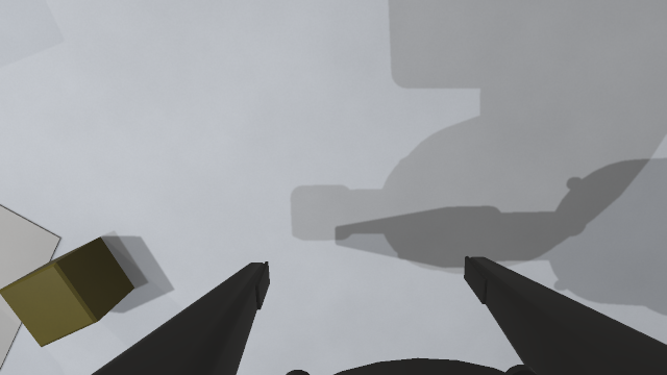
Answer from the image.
Tell me the distance from the viewpoint to the block at pixel 68,292. A rough figure will do.

about 0.15 m

Tell me the distance from the viewpoint to the point at 99,354. A rough figure will do.

about 0.20 m

Tell me the distance from the viewpoint to the point at 472,234. A rough figure will do.

about 0.18 m

Tell me the distance from the viewpoint to the point at 214,278. A rough figure will do.

about 0.19 m

Tell me the distance from the viewpoint to the point at 198,81. A rough figure will do.

about 0.16 m

